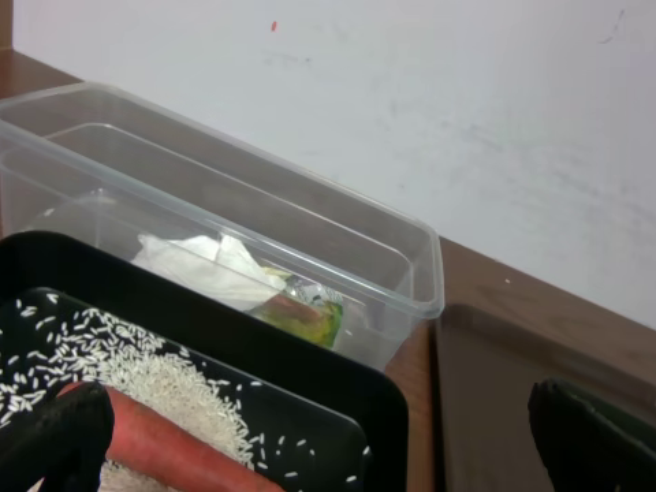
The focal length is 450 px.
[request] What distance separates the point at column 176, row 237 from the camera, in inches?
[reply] 11.7
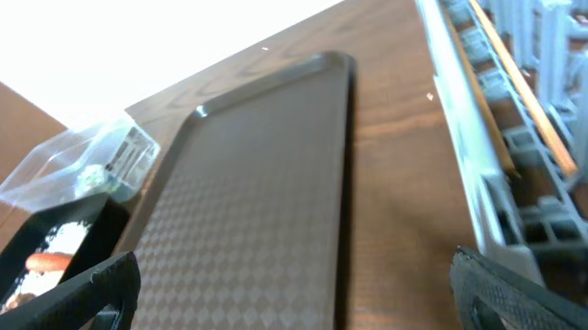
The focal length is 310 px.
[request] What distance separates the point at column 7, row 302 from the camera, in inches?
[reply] 19.1
